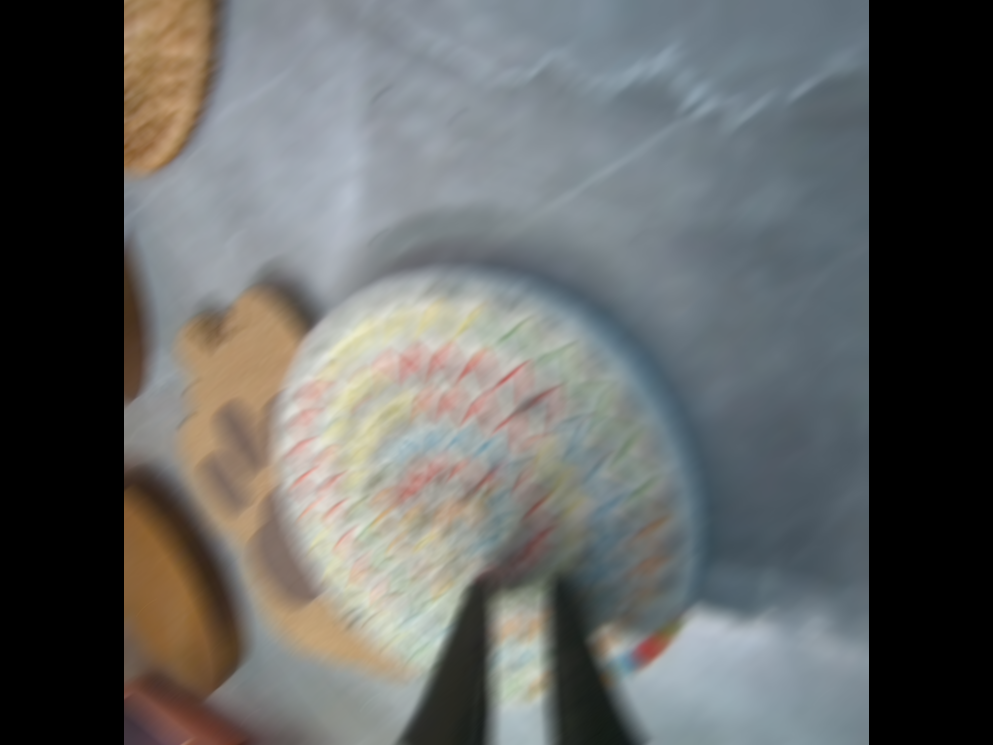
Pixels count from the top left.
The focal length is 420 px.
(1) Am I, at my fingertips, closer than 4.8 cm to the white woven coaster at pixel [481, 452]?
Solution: Yes.
